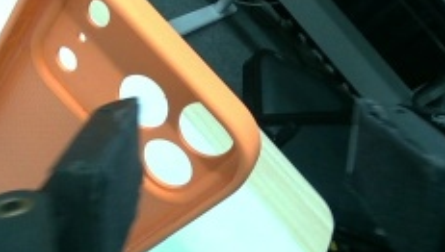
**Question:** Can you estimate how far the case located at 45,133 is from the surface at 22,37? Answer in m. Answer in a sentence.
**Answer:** They're about 0.029 m apart.

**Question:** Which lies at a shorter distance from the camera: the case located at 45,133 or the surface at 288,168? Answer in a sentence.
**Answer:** It's the case located at 45,133.

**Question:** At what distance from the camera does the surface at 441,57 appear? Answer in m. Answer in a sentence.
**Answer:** It's 1.570 m away.

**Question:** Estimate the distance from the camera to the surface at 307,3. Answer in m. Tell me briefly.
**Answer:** About 1.529 m from the camera.

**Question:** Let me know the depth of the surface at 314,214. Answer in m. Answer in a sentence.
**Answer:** The surface at 314,214 sits about 0.402 m away.

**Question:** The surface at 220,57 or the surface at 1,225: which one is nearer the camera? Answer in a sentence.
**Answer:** The surface at 1,225 sits closer.

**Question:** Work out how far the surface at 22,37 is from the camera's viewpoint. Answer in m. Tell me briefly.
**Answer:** Roughly 0.112 m from the viewpoint.

